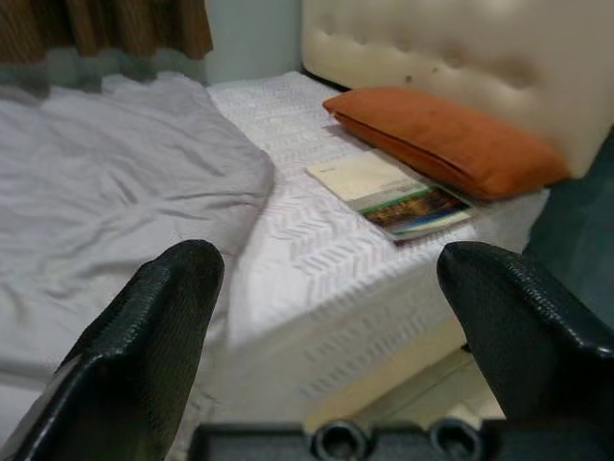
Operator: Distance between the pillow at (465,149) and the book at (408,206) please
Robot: They're about 13.6 centimetres apart.
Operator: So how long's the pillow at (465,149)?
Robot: Estimated 45.9 centimetres.
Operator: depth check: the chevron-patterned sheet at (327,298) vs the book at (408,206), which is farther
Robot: That's the book.
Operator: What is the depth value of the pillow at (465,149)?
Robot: Depth: 65.3 centimetres.
